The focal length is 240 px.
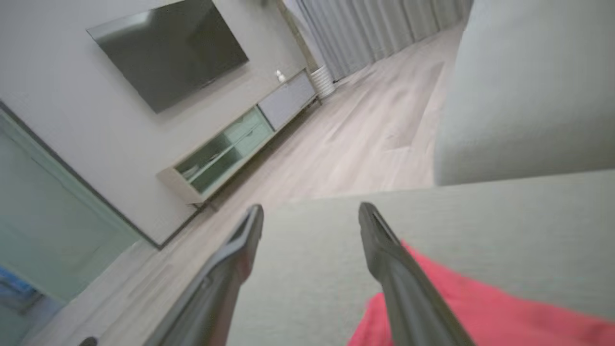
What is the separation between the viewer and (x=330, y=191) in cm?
122.9

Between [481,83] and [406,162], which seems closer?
[481,83]

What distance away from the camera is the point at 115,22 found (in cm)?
175.3

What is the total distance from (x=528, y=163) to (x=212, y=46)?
2709mm

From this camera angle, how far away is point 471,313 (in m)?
0.17

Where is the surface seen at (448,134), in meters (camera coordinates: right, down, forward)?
(0.282, -0.117, 0.470)

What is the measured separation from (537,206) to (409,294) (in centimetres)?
25.4

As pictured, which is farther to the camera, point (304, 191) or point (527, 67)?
point (304, 191)

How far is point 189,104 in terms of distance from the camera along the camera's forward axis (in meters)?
2.20

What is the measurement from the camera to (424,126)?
1.22m

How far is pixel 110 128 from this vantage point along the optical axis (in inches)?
69.42

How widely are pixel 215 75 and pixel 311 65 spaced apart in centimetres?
137.7

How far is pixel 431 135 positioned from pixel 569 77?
2.607ft

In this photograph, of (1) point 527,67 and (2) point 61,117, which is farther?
(2) point 61,117

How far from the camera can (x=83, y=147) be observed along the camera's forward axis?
164.4 cm

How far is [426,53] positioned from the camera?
2.30m

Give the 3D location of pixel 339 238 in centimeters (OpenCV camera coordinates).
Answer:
(4.6, 6.6, 34.3)
